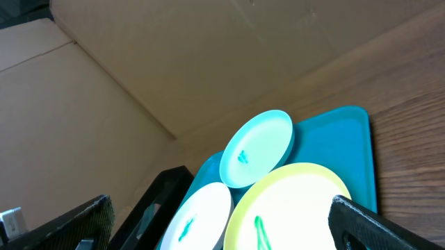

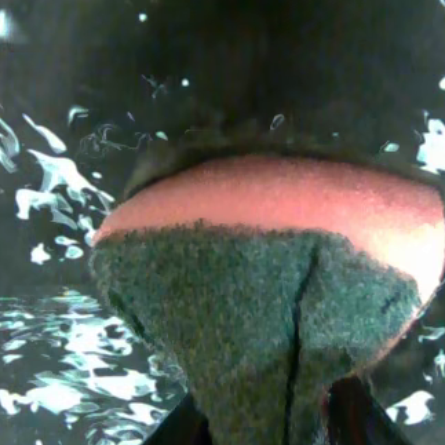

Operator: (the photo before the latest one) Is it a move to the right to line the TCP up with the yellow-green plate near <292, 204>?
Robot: yes
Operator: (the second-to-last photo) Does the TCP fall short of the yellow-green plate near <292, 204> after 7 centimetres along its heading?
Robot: yes
